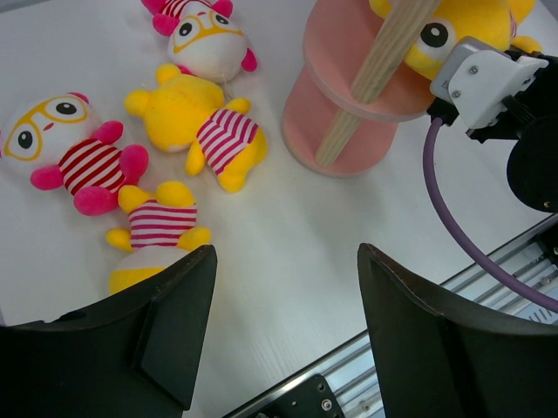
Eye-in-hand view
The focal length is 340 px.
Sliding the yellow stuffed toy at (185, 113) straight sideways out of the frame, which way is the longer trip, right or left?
right

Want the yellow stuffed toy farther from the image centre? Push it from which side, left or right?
right

